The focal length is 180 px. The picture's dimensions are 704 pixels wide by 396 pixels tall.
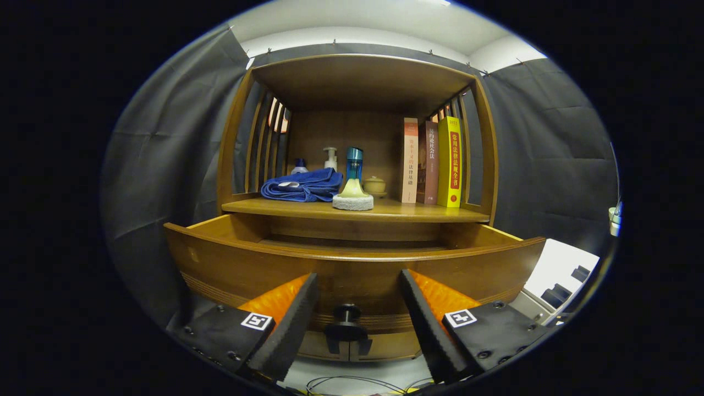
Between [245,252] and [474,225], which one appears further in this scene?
[474,225]

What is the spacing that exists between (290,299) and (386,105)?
0.690 m

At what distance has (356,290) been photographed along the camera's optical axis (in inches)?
6.00

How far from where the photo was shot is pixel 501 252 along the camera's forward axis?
0.154 m

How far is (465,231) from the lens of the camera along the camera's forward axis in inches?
14.00

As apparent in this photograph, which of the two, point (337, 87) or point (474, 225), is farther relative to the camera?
point (337, 87)

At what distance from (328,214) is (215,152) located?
100.2 cm

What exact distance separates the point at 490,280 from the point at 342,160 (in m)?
0.619

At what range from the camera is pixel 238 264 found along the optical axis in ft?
0.501

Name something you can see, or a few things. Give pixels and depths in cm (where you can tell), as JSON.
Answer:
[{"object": "brush", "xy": [353, 190], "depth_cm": 34.6}, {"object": "small blue-capped bottle", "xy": [298, 165], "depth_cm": 61.6}, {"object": "dark round knob", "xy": [347, 313]}, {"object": "pump bottle", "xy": [330, 158], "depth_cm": 61.5}, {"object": "countertop", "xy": [418, 212]}, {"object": "small lidded pot", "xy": [375, 185], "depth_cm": 57.7}]

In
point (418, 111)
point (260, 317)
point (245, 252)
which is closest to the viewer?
point (260, 317)

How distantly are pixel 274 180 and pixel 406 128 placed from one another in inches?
15.88

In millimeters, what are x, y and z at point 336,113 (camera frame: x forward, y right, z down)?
(625, -84, -418)

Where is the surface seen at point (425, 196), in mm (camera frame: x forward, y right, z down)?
(492, 196, -29)

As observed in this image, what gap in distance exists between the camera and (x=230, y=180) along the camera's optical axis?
32.3cm

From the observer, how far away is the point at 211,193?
2.591ft

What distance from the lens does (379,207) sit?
39.2cm

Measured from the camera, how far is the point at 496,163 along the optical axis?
0.278 m
